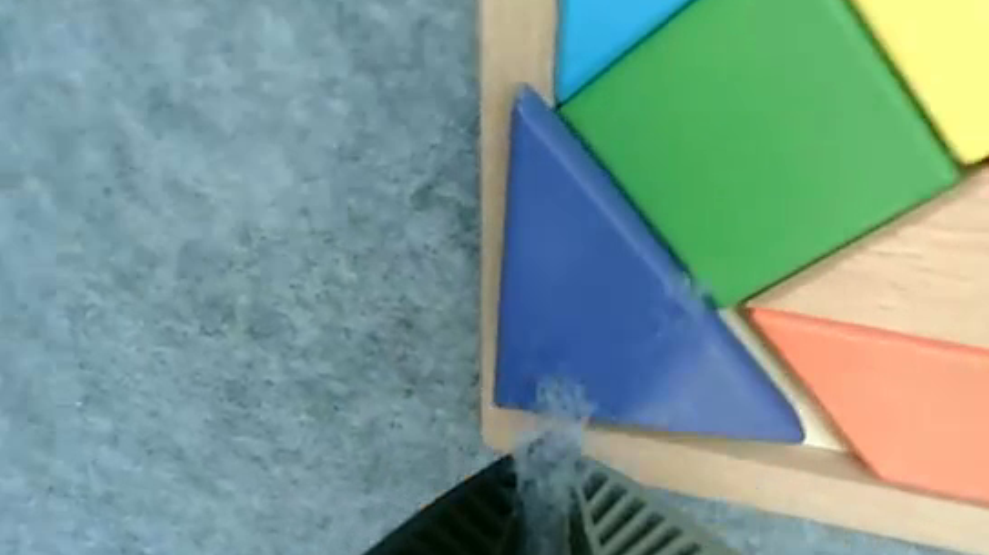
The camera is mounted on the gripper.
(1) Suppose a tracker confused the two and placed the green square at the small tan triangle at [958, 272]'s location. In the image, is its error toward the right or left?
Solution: right
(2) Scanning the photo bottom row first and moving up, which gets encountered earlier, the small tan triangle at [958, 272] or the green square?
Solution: the small tan triangle
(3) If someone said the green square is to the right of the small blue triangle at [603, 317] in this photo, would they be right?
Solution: yes
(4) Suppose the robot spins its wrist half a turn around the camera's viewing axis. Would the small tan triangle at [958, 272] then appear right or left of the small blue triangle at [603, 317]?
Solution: left
